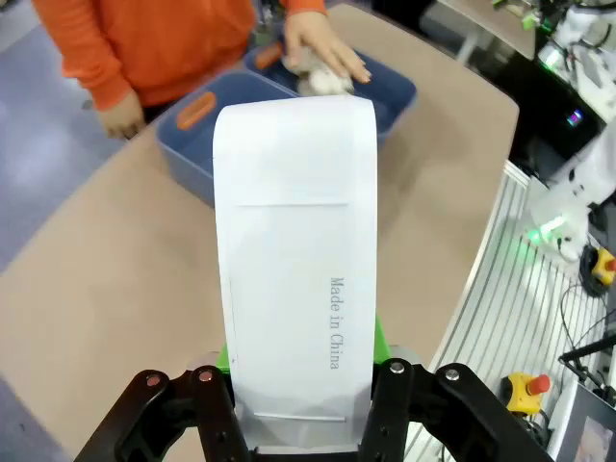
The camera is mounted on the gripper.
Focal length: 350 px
Q1. How much distance separates the camera from the spot at pixel x=323, y=160?
A. 3.0cm
B. 9.5cm
C. 4.4cm
D. 6.5cm
A1. B

Q2. How much distance separates the camera from the spot at pixel x=552, y=234?
A. 39.4cm
B. 76.4cm
C. 148.1cm
D. 20.4cm
A2. B

Q3. How much distance separates the camera from the spot at pixel x=90, y=164?
A. 150.5cm
B. 98.5cm
A3. A

Q4. How much distance separates the camera from the spot at pixel x=127, y=124?
A. 114.9cm
B. 57.9cm
A4. B

Q5. How much distance separates the camera from the spot at pixel x=54, y=276?
A. 41.7cm
B. 77.5cm
A5. A

Q6. How much distance separates the camera from the spot at pixel x=149, y=246?
A. 23.3cm
B. 46.6cm
C. 11.6cm
A6. B

Q7. How far is the spot at pixel x=287, y=227 from me, looking through this camera?
A. 18.1cm
B. 9.8cm
C. 5.3cm
A7. B

